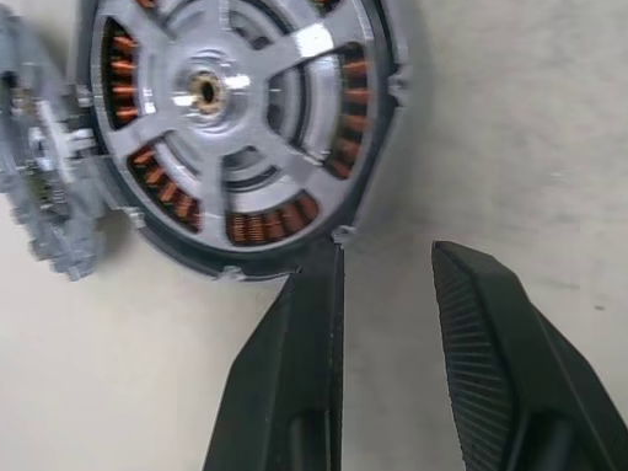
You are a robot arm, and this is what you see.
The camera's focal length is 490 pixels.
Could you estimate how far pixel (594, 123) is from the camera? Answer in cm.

10.2

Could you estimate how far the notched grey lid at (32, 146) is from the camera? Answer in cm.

15.6

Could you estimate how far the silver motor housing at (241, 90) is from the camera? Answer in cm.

10.8

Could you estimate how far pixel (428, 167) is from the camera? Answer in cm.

12.0

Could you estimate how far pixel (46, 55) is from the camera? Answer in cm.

13.7

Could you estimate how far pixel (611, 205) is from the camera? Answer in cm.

10.5

